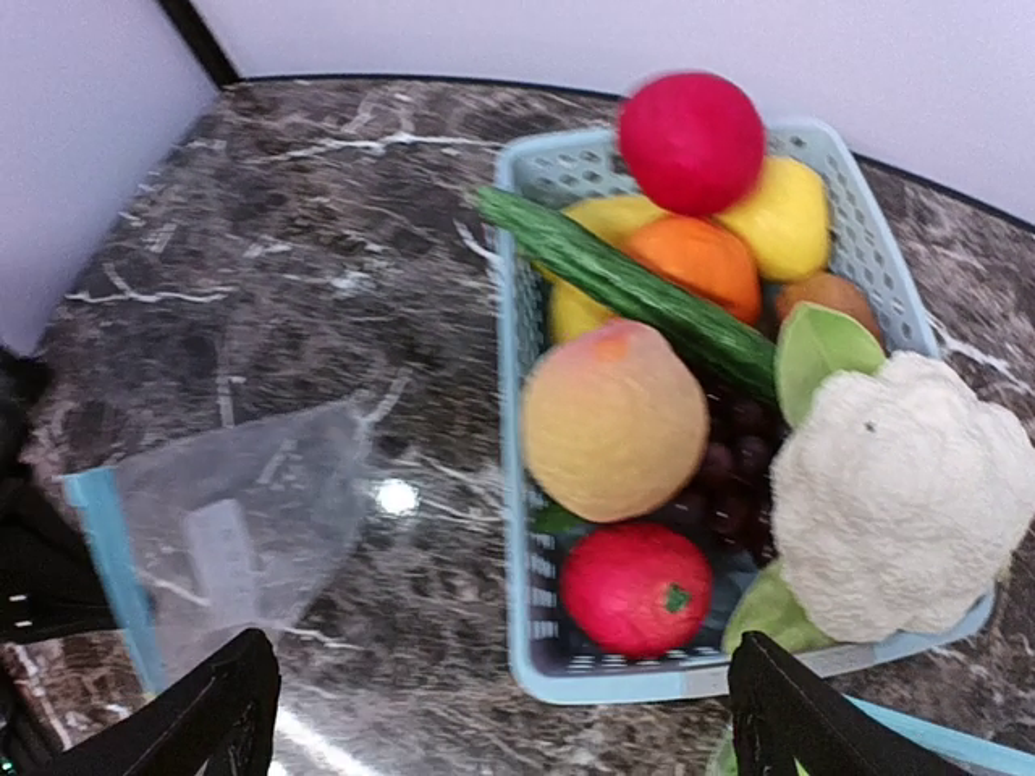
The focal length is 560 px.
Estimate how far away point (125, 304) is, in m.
0.46
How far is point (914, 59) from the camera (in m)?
0.28
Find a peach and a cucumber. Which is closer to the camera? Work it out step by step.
Peach: at (612, 408), depth ≈ 18.9 cm
Cucumber: at (702, 332), depth ≈ 23.5 cm
Comparison: 18.9 < 23.5
Closer: peach
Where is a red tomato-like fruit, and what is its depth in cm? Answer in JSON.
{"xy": [691, 133], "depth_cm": 23.2}
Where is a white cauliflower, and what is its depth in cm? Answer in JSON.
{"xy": [903, 480], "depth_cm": 14.7}
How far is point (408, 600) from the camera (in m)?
0.30
